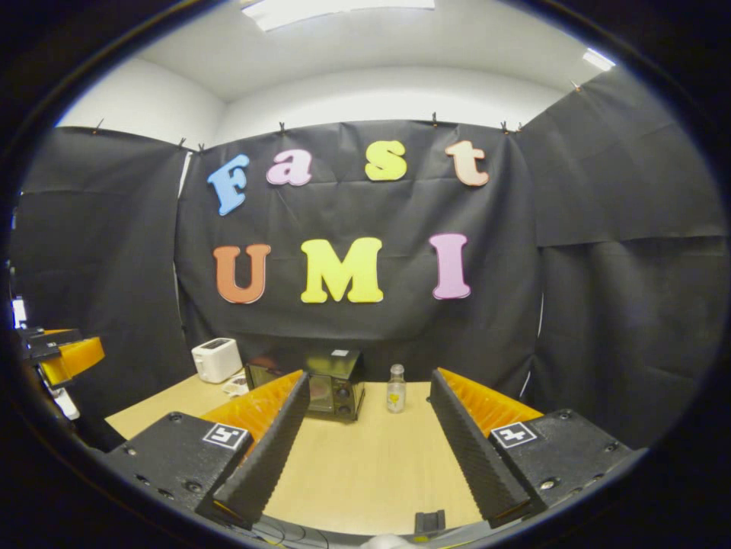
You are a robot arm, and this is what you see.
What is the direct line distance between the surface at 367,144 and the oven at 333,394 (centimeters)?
121.8 cm.
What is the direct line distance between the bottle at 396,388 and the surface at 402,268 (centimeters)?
53.8 cm.
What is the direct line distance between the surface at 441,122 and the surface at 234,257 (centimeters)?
136.0 cm.
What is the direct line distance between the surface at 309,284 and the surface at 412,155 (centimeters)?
85.2 cm.
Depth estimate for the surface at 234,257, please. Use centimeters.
102.6 cm.
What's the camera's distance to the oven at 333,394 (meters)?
0.596 m.
